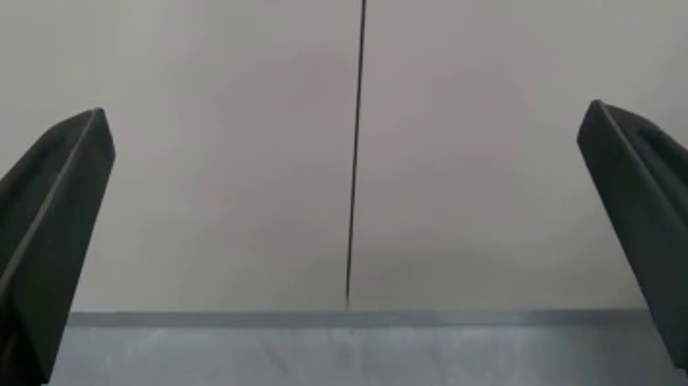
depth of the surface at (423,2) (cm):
46.0
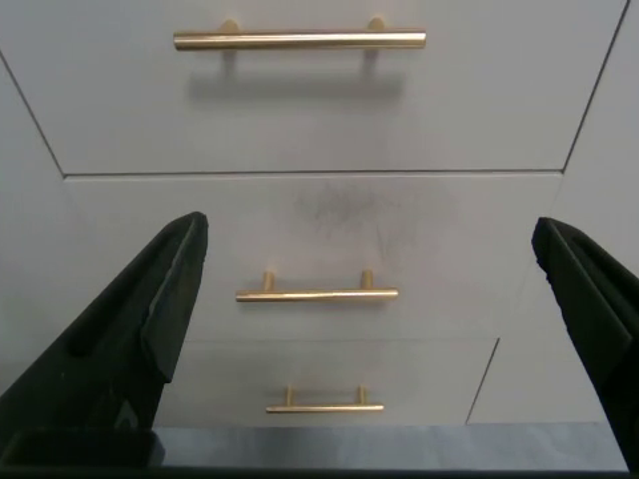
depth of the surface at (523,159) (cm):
31.3
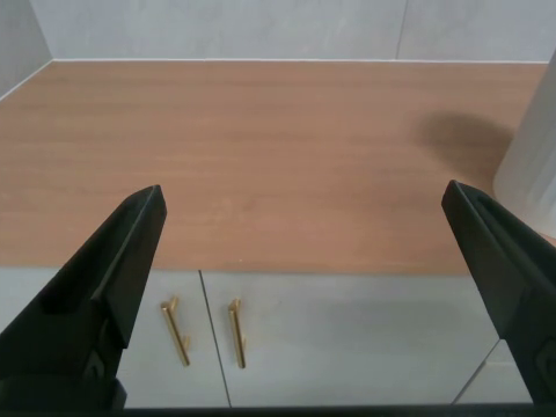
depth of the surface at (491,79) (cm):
76.5
